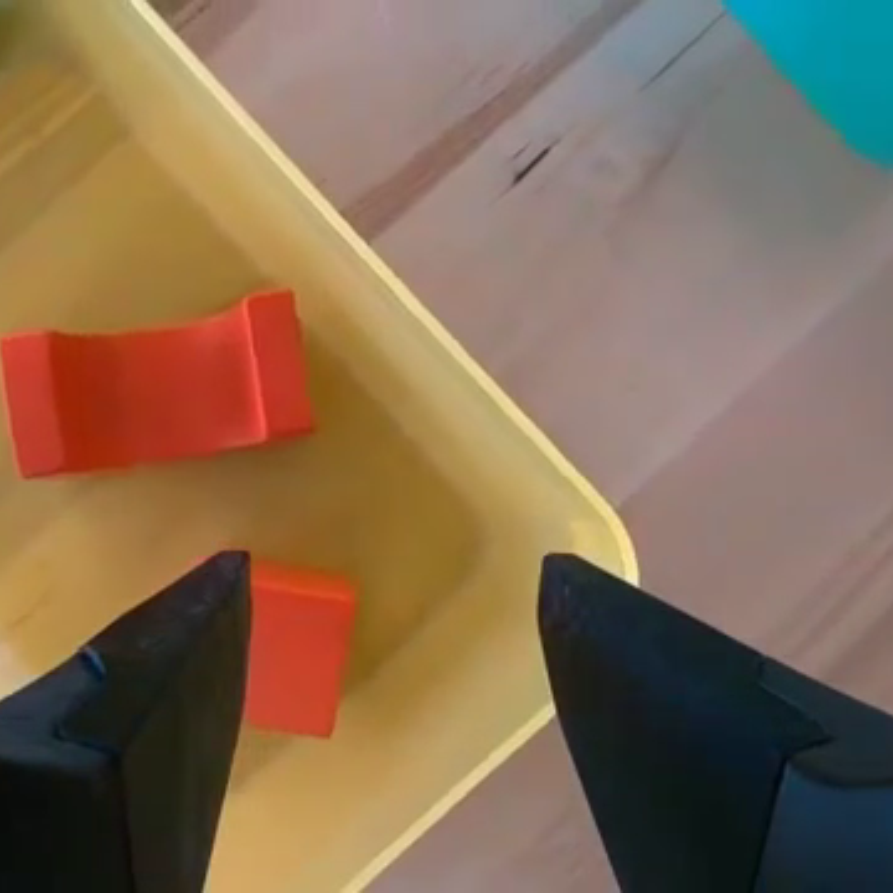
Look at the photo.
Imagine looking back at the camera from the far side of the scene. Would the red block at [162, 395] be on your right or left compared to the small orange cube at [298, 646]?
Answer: right
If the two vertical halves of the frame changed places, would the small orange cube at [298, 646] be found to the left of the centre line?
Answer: no
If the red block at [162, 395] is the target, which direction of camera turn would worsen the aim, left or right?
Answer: right
